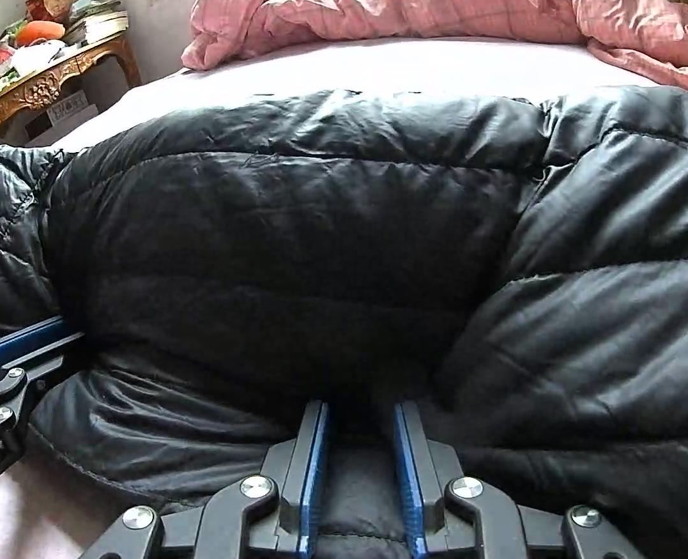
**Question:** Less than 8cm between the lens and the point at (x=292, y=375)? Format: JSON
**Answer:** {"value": false}

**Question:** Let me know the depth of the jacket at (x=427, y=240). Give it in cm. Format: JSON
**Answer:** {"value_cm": 11.6}

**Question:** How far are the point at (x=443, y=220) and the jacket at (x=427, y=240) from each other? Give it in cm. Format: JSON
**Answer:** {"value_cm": 0.8}

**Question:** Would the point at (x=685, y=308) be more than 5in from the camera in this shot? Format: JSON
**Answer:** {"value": false}

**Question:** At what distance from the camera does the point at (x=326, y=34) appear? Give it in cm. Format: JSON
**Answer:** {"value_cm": 76.1}

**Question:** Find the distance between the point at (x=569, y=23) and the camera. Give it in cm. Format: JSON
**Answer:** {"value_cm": 61.5}

